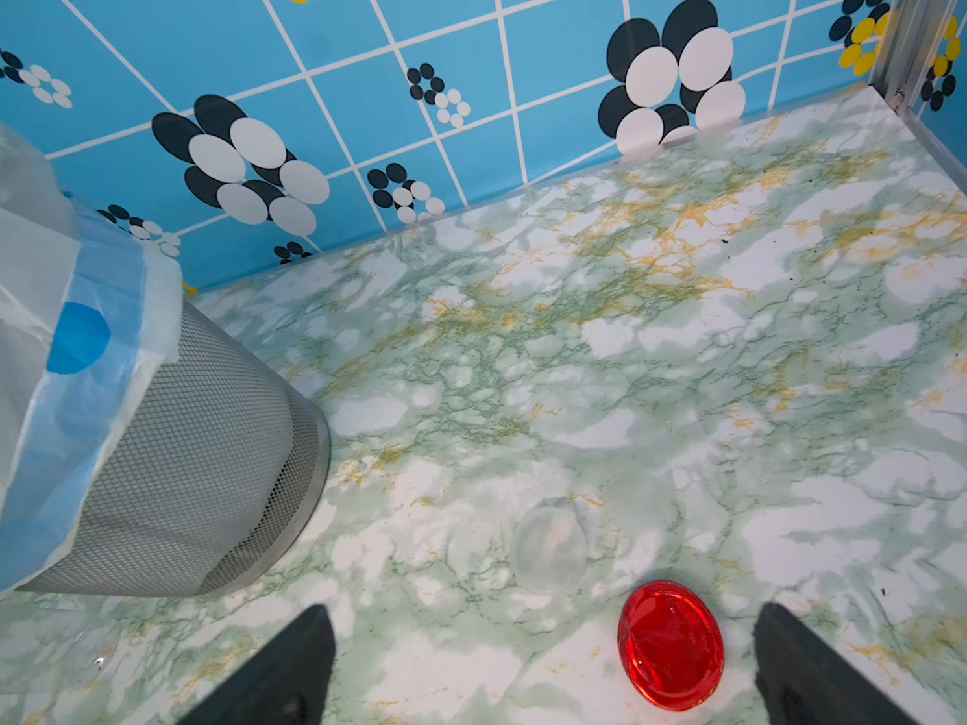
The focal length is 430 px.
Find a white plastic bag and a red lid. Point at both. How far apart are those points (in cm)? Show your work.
White plastic bag: at (30, 301), depth ≈ 18.8 cm
Red lid: at (670, 639), depth ≈ 26.2 cm
Offset across the image ≈ 34.9 cm
Depth offset = 26.2 − 18.8 = 7.4 cm
Distance = √(offset across the image² + depth offset²) = √(34.9² + 7.4²) = 35.7 cm
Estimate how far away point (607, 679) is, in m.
0.27
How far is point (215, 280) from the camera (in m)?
0.64
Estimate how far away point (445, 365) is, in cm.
42.8
